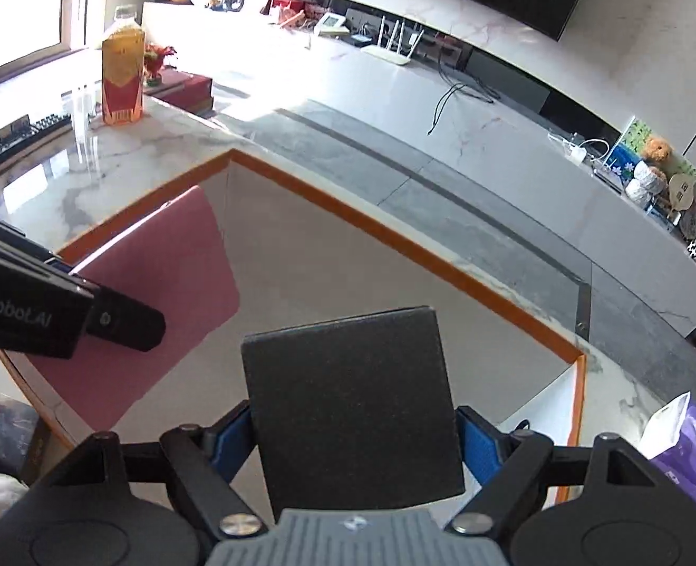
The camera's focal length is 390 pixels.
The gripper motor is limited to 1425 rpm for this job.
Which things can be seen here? A dark block, a pink piece, an orange-edged box, a bottle, a keyboard, a router and a purple package.
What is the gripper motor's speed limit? 1425 rpm
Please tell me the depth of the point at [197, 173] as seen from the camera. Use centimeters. 26.7cm
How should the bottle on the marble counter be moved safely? Grip it firmly and keep it upright
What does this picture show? A gripper holds a dark square block over an open box with orange edges, while another robot arm reaches in from the left near a pink piece.
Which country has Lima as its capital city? Peru
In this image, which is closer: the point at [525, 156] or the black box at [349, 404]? The black box at [349, 404]
